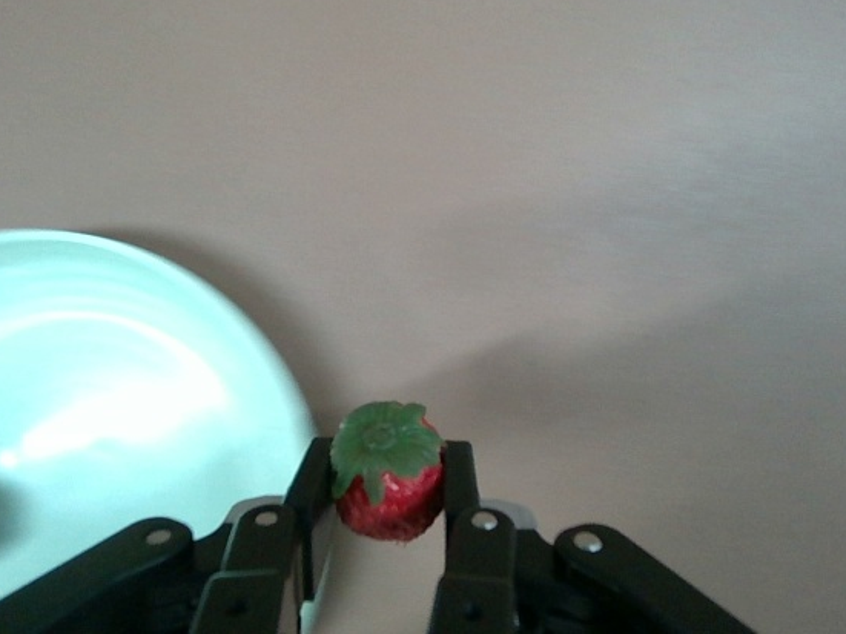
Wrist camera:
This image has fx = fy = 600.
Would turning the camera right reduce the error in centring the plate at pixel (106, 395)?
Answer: No.
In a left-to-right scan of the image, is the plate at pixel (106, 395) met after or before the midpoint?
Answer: Before.
